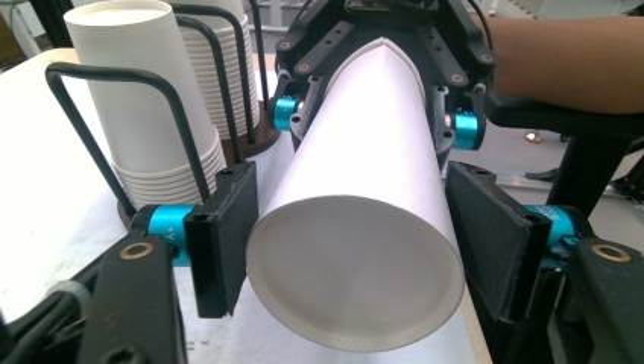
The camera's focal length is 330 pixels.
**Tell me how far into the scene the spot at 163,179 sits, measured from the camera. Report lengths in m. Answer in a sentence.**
I'd estimate 0.218 meters.

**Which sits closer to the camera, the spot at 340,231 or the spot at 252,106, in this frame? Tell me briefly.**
Should be the spot at 340,231.

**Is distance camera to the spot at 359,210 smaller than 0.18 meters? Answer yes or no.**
yes

